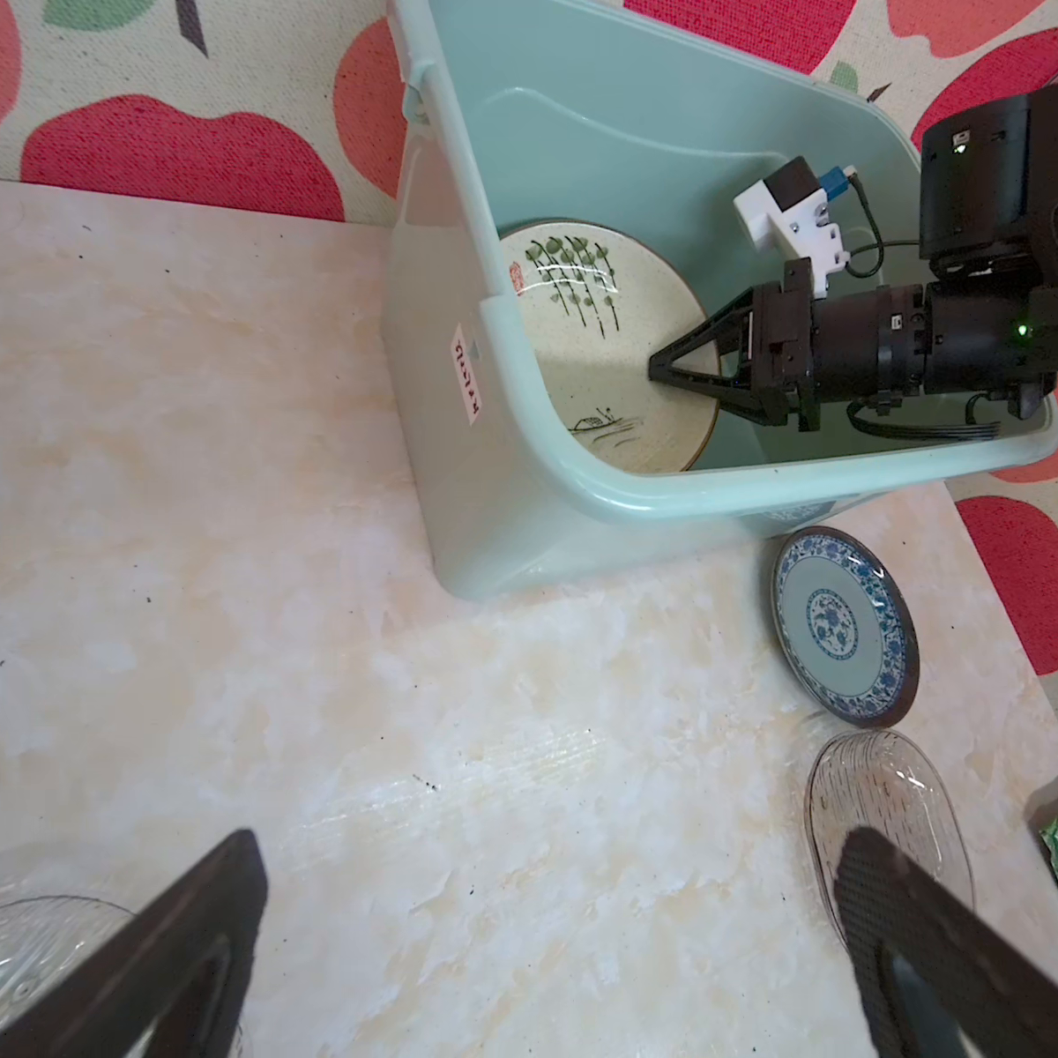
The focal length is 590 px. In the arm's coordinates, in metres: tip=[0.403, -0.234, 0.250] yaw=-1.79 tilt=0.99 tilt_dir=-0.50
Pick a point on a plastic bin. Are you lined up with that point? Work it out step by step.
Plastic bin: pixel (576, 112)
Spot straight below the gripper: (356, 846)
Offset right in the picture ≈ 0.052 m
Offset up in the picture ≈ 0.342 m
Picture right, in the arm's axes = (cos(yaw), sin(yaw)) = (cos(-1.79), sin(-1.79)) = (-0.217, -0.976)
Picture up, in the arm's axes = (-sin(yaw), cos(yaw)) = (0.976, -0.217)
Move = offset right × picture right + offset up × picture up = 0.052 × (-0.217, -0.976) + 0.342 × (0.976, -0.217) = (0.323, -0.125) m
Goal = tip + move = (0.403, -0.234) + (0.323, -0.125) = (0.726, -0.359) m
Distance to move = √(0.323² + (-0.125)²) = 0.346 m
Lined up (within 0.02 m)? 0.346 ≥ 0.02, so no
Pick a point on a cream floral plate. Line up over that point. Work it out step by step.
Cream floral plate: pixel (605, 299)
Spot straight below the gripper: (356, 846)
Offset right in the picture ≈ 0.107 m
Offset up in the picture ≈ 0.301 m
Picture right, in the arm's axes = (cos(yaw), sin(yaw)) = (cos(-1.79), sin(-1.79)) = (-0.217, -0.976)
Picture up, in the arm's axes = (-sin(yaw), cos(yaw)) = (0.976, -0.217)
Move = offset right × picture right + offset up × picture up = 0.107 × (-0.217, -0.976) + 0.301 × (0.976, -0.217) = (0.271, -0.170) m
Goal = tip + move = (0.403, -0.234) + (0.271, -0.170) = (0.674, -0.404) m
Distance to move = √(0.271² + (-0.170)²) = 0.320 m
Lined up to begin with (within 0.02 m)? 0.320 ≥ 0.02, so no
